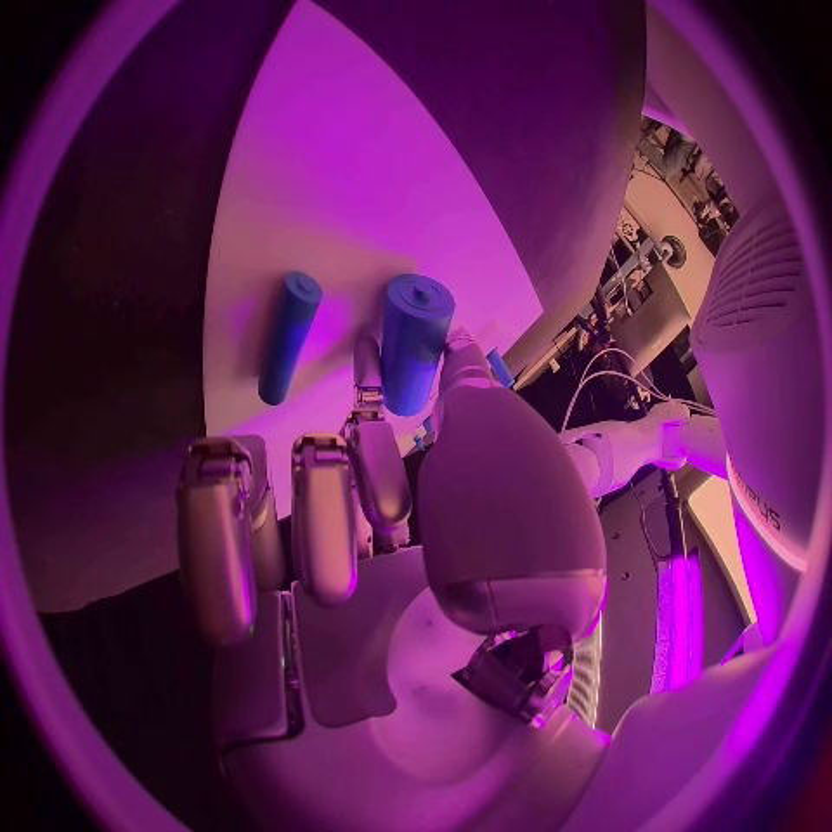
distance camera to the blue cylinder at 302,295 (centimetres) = 6.8
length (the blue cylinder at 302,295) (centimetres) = 4.8
